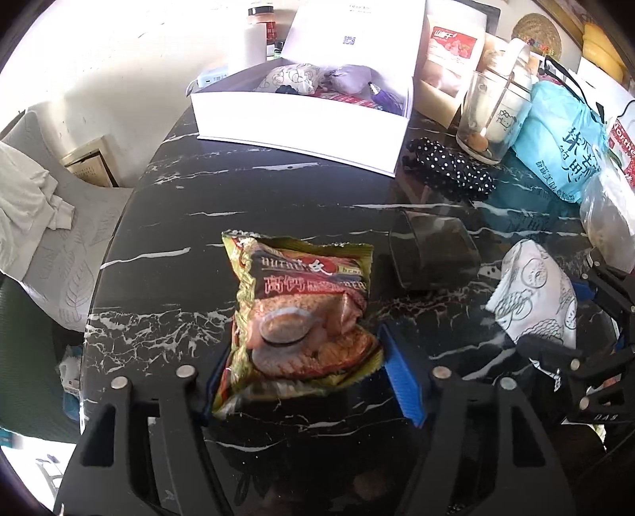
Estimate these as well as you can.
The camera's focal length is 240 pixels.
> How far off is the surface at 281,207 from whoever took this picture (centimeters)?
20.2 centimeters.
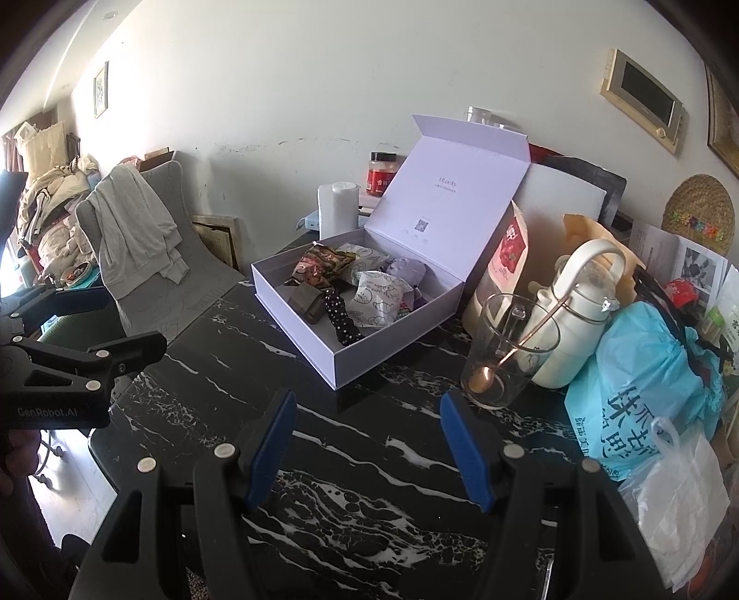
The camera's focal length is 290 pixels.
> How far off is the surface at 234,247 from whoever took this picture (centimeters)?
102.8 centimeters.
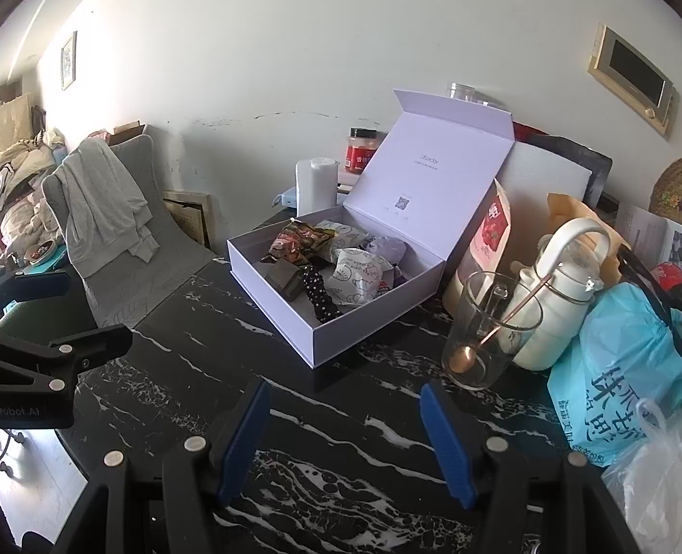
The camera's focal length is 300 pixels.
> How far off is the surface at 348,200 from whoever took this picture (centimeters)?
52.8 centimeters.
